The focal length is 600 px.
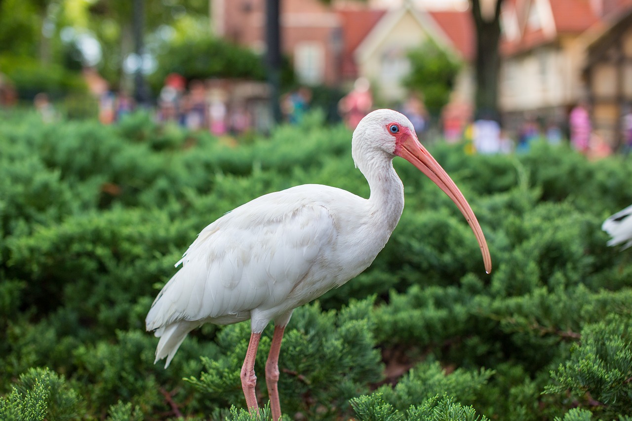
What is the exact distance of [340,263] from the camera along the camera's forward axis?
286cm

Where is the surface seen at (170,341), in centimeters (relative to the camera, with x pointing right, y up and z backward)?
(-84, -76, -344)

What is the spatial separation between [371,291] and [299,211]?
2167 mm

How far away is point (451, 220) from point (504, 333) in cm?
104

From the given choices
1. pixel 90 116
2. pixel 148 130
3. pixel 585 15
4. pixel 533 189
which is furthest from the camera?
pixel 585 15

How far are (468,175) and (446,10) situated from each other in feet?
131

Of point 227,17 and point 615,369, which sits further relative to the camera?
point 227,17

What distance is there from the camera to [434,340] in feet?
14.2

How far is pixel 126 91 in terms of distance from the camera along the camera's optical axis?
36.9 meters

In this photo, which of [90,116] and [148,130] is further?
[90,116]

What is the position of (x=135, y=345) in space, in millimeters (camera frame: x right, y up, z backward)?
(-1234, -925, -4074)

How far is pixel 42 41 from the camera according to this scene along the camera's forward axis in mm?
40406

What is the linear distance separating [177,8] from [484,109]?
134 ft

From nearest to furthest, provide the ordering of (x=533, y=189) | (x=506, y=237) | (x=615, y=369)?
(x=615, y=369), (x=506, y=237), (x=533, y=189)

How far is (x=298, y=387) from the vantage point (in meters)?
3.56

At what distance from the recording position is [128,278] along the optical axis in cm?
484

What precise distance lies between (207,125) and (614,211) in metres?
11.1

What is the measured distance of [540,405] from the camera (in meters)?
3.89

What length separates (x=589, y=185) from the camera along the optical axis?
7070 millimetres

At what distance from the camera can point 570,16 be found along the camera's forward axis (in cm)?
3238

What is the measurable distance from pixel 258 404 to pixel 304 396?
0.35 m

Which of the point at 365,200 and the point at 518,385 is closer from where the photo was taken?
the point at 365,200

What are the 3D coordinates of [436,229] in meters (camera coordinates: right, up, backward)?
(1.06, -0.16, -5.21)
